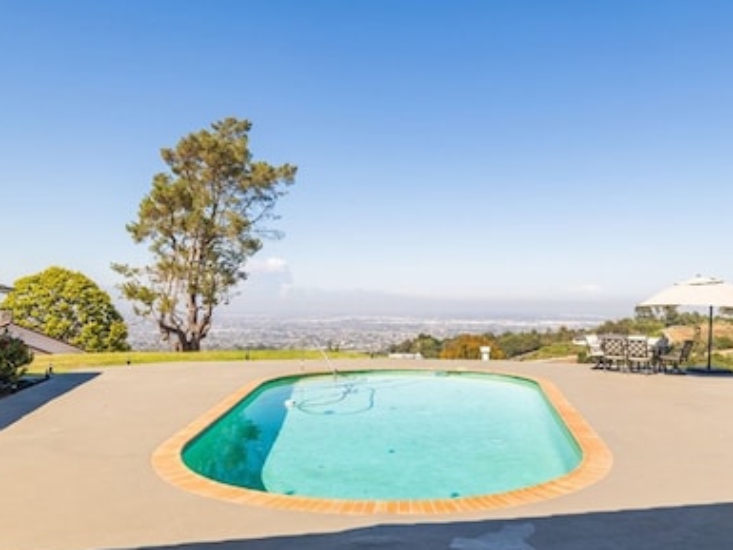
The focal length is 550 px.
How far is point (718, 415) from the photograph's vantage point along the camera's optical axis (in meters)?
9.10

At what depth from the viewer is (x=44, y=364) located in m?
18.1

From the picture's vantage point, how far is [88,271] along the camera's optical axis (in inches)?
1099

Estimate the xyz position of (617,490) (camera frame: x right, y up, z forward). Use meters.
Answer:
(2.63, -2.25, 5.42)

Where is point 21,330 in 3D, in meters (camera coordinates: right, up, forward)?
(-14.10, -2.32, 23.89)

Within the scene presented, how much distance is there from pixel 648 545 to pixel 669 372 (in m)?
12.9

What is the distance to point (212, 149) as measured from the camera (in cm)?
2680

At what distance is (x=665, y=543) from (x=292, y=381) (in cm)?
1202

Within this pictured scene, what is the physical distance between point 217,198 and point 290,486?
883 inches

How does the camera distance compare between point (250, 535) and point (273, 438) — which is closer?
point (250, 535)

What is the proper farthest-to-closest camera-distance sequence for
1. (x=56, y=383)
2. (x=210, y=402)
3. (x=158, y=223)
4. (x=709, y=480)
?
(x=158, y=223) > (x=56, y=383) > (x=210, y=402) > (x=709, y=480)

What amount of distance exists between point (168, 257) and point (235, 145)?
6225 millimetres

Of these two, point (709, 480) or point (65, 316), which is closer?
point (709, 480)

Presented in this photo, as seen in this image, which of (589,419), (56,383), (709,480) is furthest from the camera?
(56,383)

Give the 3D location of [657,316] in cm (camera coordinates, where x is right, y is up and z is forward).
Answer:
(1685, -242, 3015)

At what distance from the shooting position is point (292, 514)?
503cm

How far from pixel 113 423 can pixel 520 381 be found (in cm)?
1011

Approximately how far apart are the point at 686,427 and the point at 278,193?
23.1m

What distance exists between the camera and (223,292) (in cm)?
2719

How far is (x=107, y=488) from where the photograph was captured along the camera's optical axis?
5961mm

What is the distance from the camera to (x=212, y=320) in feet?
93.0

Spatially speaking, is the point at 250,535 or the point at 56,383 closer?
the point at 250,535

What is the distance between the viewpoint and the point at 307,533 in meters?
4.56
